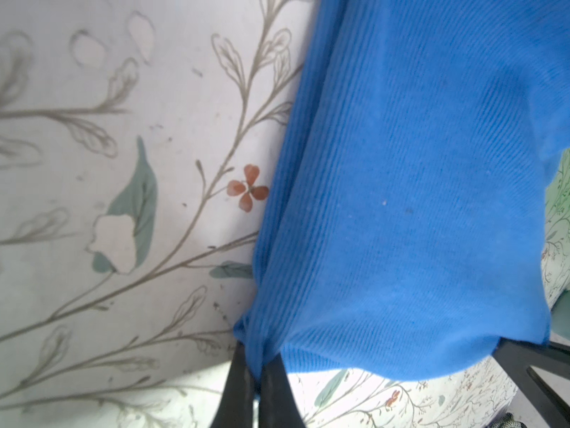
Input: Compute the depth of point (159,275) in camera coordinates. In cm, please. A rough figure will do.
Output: Estimated at 7 cm.
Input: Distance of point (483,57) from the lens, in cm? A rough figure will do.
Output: About 10 cm from the camera.
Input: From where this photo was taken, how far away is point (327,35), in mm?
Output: Estimated at 76 mm.
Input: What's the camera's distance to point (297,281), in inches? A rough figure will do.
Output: About 3 in from the camera.
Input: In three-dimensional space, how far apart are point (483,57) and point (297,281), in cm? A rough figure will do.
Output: Close to 11 cm.
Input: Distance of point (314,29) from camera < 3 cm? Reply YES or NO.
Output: NO
